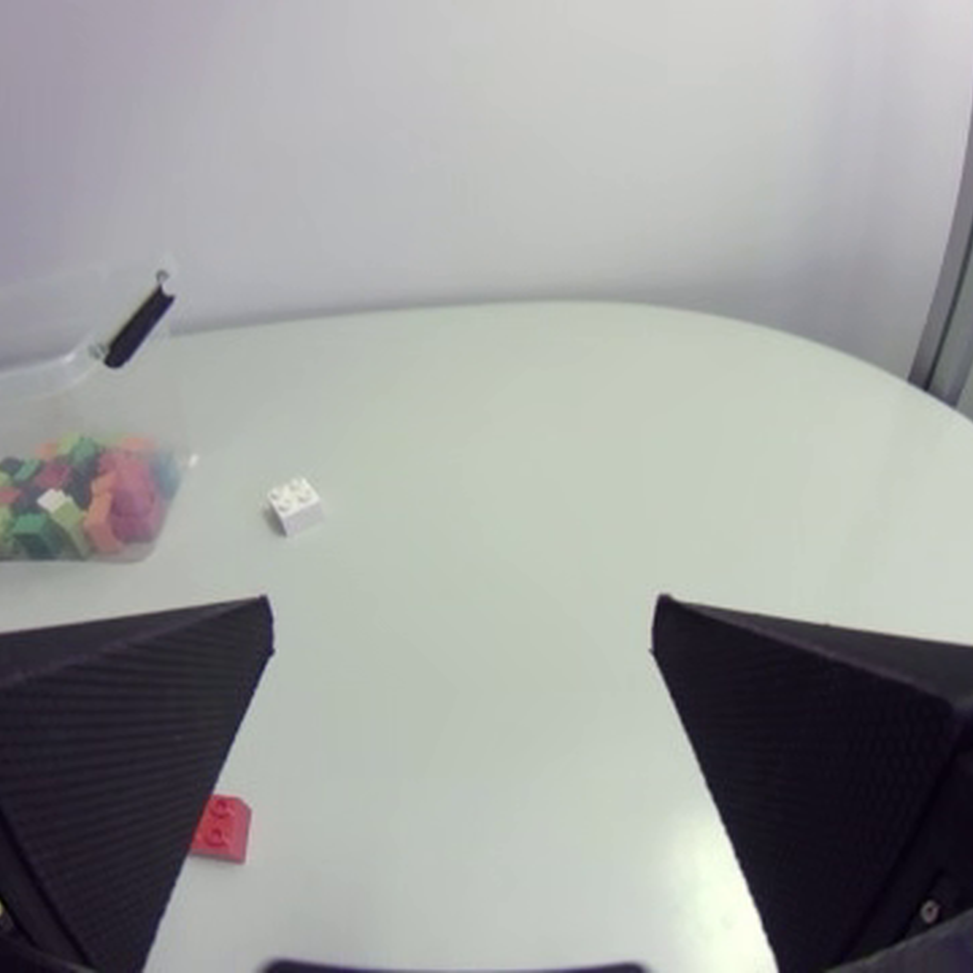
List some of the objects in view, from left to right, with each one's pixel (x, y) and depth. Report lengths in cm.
green toy brick: [31, 533]; 38.3 cm
orange toy brick: [98, 528]; 38.1 cm
orange toy brick: [222, 828]; 23.8 cm
white toy brick: [295, 506]; 42.2 cm

